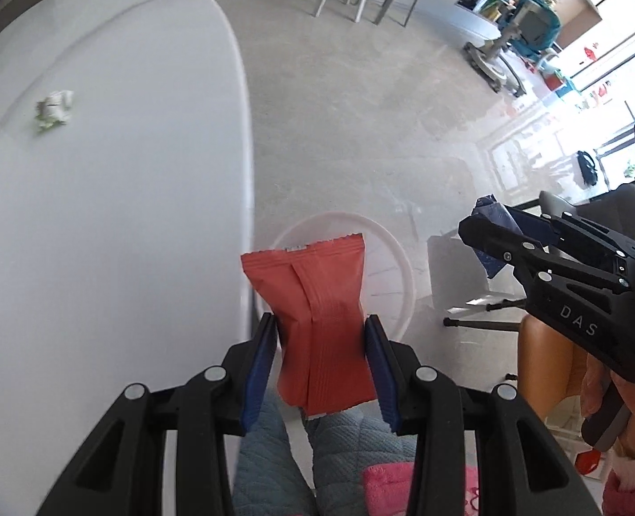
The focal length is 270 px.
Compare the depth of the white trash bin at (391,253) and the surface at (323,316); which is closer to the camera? surface at (323,316)
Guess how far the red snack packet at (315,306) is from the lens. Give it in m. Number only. 0.105
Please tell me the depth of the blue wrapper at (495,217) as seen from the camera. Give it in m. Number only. 0.147
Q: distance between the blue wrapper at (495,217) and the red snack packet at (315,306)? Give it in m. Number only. 0.129
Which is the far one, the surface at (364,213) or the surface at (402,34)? surface at (402,34)
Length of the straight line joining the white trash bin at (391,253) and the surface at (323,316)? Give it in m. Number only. 0.383
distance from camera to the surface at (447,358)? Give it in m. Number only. 1.040
